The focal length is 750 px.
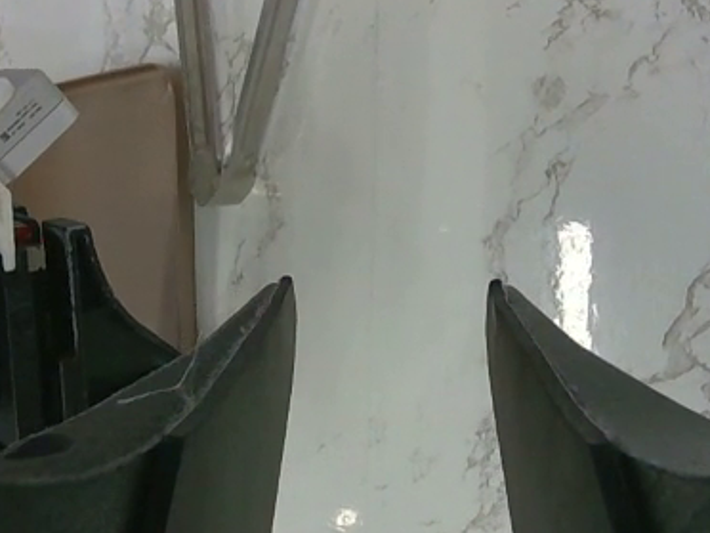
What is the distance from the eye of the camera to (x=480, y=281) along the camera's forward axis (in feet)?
0.976

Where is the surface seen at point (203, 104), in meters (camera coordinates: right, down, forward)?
(-0.078, -0.083, 0.382)

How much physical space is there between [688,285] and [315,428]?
0.586ft

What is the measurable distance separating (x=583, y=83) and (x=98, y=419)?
0.230 meters

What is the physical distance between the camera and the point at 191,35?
14.92 inches

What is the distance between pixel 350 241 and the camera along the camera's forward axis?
335 millimetres

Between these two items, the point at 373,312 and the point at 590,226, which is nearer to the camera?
the point at 590,226

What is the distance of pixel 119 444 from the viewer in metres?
0.078

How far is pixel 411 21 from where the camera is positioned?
311 millimetres

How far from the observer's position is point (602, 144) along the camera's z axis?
0.871 feet

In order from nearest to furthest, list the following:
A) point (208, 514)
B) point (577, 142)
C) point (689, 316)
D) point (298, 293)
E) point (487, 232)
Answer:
point (208, 514) → point (689, 316) → point (577, 142) → point (487, 232) → point (298, 293)

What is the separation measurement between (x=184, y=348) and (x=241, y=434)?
30.4 cm

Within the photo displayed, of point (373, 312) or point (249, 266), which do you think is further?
point (249, 266)

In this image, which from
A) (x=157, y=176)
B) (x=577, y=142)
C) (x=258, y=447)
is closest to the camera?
(x=258, y=447)

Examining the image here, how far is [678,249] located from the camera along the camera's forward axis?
251mm

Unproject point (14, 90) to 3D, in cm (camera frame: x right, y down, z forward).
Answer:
(-12.7, -6.6, 28.0)

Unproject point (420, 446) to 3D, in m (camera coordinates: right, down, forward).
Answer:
(0.028, 0.074, 0.318)

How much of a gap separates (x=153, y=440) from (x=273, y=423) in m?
0.051

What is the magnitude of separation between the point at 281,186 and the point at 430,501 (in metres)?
0.156

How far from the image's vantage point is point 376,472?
332 millimetres

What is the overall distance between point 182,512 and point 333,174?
10.65 inches

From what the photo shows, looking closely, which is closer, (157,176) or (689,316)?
(689,316)

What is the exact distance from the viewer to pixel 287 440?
0.361m
